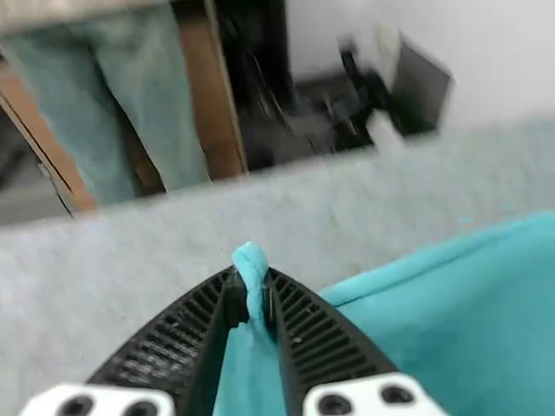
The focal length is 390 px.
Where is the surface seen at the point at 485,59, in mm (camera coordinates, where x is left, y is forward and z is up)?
(-522, 955, 348)

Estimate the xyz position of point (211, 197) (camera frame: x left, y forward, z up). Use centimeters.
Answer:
(5.1, 35.0, 0.6)

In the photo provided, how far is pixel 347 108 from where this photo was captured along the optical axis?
5.451 ft

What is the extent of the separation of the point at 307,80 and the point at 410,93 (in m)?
0.612

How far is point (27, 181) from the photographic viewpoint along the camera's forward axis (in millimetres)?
1555

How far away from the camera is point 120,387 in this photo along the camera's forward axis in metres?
0.077

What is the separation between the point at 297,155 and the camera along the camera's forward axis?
1512mm

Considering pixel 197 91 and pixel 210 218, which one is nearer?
pixel 210 218

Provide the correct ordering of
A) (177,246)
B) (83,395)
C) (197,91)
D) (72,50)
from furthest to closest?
(197,91) → (72,50) → (177,246) → (83,395)

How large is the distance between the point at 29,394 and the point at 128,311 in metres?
0.076

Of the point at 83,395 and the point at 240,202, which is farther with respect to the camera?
the point at 240,202

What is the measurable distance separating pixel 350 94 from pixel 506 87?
0.856 metres

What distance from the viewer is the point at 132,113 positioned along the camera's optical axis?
2.884 ft

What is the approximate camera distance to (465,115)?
1.084 m

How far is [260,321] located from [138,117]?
2.759 ft

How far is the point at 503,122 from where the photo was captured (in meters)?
0.372

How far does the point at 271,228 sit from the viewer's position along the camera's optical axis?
0.319 metres

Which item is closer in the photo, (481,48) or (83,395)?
(83,395)

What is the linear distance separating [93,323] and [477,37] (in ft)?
3.433

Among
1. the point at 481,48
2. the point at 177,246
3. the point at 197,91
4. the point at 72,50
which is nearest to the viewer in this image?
the point at 177,246

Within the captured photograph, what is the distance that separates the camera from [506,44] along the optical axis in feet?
2.870

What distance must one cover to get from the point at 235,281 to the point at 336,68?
71.70 inches

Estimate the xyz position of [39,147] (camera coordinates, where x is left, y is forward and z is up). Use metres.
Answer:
(0.633, 1.097, 0.155)
